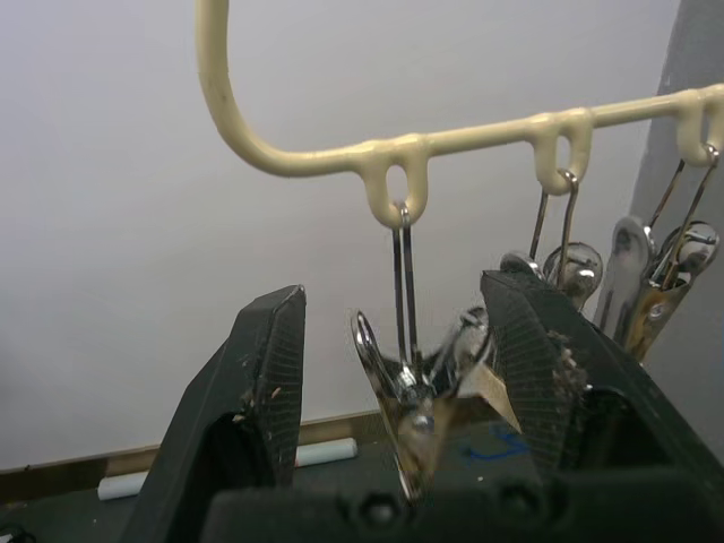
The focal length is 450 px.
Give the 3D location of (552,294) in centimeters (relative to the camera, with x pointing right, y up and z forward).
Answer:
(3.6, -0.5, 8.3)

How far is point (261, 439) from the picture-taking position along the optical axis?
2.63 inches

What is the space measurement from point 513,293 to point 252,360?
0.052 meters

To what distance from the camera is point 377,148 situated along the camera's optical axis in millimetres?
107

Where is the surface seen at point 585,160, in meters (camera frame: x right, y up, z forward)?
(0.075, 0.036, 0.147)

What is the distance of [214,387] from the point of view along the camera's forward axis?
0.068 metres

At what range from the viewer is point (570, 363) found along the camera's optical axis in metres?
0.067

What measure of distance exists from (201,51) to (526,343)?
0.089m

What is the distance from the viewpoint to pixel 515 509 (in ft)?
0.167

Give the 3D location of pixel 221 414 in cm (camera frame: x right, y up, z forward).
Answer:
(-2.0, -2.1, 6.4)

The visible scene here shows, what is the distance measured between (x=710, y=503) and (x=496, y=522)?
24 millimetres

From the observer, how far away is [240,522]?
5.1 centimetres

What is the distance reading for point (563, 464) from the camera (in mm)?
69

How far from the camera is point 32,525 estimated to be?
36.56 inches

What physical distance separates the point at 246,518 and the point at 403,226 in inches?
3.11

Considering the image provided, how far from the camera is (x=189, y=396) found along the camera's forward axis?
69mm
